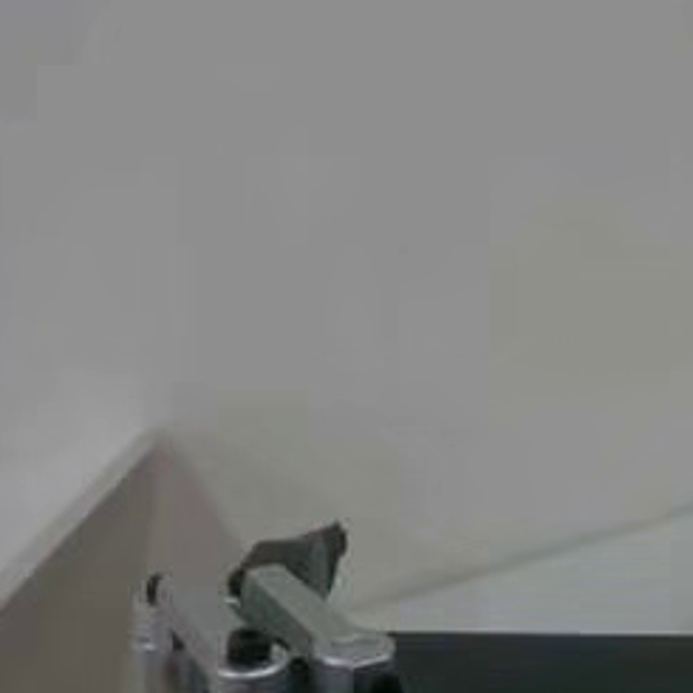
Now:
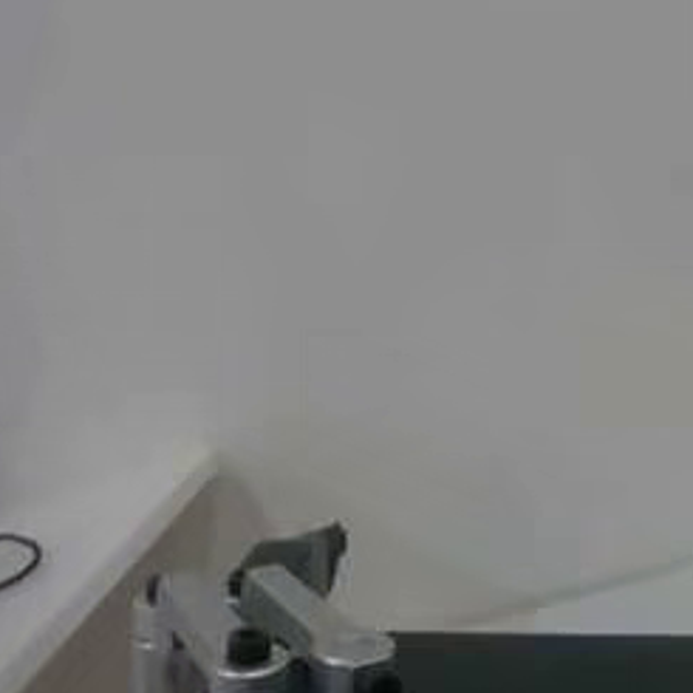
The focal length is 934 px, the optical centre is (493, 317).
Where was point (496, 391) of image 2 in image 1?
[435, 361]
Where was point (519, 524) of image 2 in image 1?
[459, 494]
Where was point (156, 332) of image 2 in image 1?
[89, 305]
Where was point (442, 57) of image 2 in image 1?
[377, 25]
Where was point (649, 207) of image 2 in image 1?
[585, 176]
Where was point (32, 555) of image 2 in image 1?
out of view
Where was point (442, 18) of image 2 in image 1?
out of view
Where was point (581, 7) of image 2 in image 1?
out of view
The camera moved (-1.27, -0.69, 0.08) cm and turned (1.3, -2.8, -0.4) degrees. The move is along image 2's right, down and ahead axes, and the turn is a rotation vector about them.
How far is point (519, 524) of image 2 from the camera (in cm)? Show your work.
Match in image 1: (459, 494)
Lens distortion: small
With the camera's turn undone = (459, 494) rotated by (-1.3, 2.8, 0.4) degrees = (503, 516)
Disparity in x = 503 - 519 = -16 px
Pixels from centre = 503 - 493 = 10 px
Depth = (focal length · move right - pixels from centre · move ahead) / disparity = (934 · (-1.27) - 10 · 0.08) / (-16) = (-1186.18 - 0.8) / (-16) = -1186.98 / (-16) = 74.2 cm
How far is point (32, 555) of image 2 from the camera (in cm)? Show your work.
Match in image 1: out of view, so can't triangulate
Depth by eye ≈ 61.7 cm
